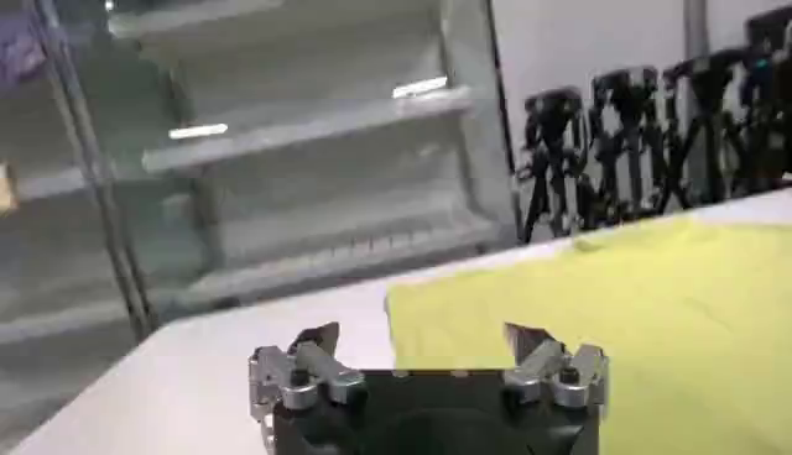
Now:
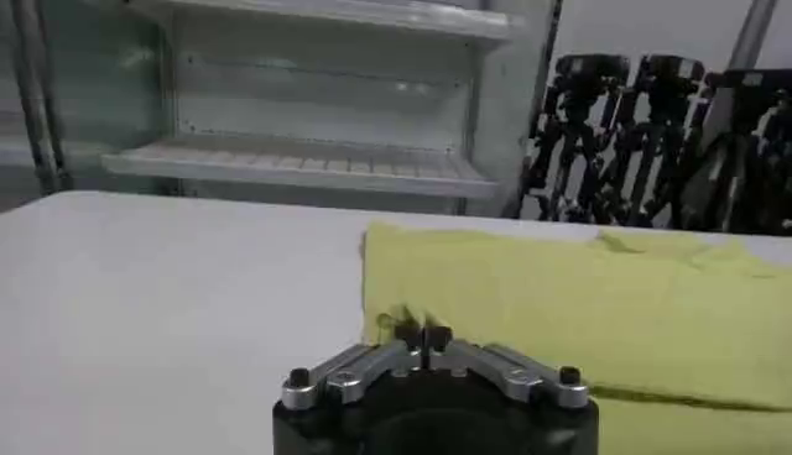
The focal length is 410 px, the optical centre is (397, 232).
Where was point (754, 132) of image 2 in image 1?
[724, 108]
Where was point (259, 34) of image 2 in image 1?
[272, 159]
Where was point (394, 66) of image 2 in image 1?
[387, 150]
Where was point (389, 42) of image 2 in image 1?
[377, 133]
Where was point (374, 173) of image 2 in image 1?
[393, 245]
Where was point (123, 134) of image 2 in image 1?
[185, 271]
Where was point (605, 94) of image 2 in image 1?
[570, 120]
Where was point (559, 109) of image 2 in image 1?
[539, 142]
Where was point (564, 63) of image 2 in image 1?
[531, 102]
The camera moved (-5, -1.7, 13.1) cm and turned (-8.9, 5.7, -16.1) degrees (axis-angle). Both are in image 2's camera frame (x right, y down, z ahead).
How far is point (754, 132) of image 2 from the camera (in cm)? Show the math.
In image 1: (724, 108)
Lens distortion: small
Corrected for the turn = (724, 108) rotated by (8.9, -5.7, 16.1) degrees = (702, 137)
Shift in x = 702 − 754 = -52 px
Pixels from centre = 702 − 397 = 305 px
Depth = (focal length × move right − pixels from centre × move ahead) / shift = (410 × (-5) − 305 × 13.1) / (-52) = (-2050 − 3995.5) / (-52) = -6045.5 / (-52) = 116.3 cm
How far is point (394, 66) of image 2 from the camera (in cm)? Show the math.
In image 1: (387, 150)
Lens distortion: small
Corrected for the turn = (387, 150) rotated by (8.9, -5.7, 16.1) degrees = (379, 76)
Shift in x = 379 − 394 = -15 px
Pixels from centre = 379 − 397 = -18 px
Depth = (focal length × move right − pixels from centre × move ahead) / shift = (410 × (-5) − (-18) × 13.1) / (-15) = (-2050 − (-235.8)) / (-15) = -1814.2 / (-15) = 120.9 cm
